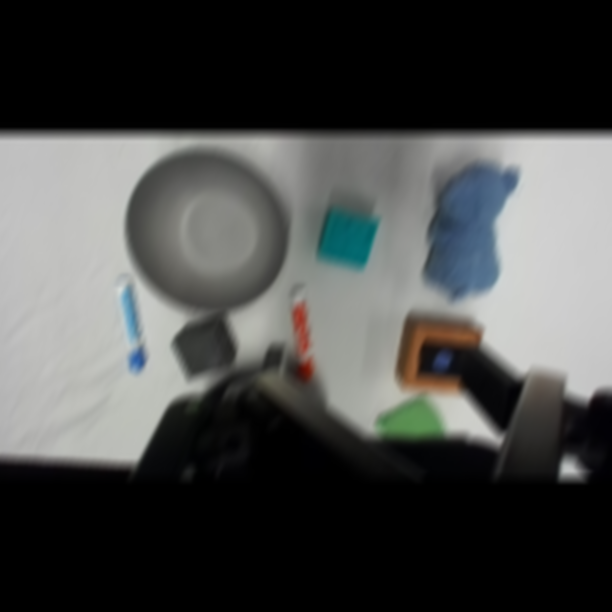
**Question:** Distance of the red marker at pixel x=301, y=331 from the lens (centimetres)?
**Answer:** 43.3 cm.

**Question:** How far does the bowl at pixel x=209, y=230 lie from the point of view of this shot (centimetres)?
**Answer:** 40.9 cm.

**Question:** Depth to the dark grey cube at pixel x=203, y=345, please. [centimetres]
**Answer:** 39.7 cm.

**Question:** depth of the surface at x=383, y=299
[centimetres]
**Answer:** 43.6 cm.

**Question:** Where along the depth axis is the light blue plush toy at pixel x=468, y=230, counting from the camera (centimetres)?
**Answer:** 37.2 cm.

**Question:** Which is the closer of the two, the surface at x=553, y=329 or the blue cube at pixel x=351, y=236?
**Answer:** The blue cube at pixel x=351, y=236.

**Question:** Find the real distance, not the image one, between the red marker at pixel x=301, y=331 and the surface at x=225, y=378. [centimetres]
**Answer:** 13.0 cm.

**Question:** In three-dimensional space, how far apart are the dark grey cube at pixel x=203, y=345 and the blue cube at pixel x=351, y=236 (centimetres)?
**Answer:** 21.6 cm.

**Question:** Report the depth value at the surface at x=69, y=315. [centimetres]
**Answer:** 43.7 cm.

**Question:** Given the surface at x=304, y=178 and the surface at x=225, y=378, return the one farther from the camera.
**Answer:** The surface at x=225, y=378.

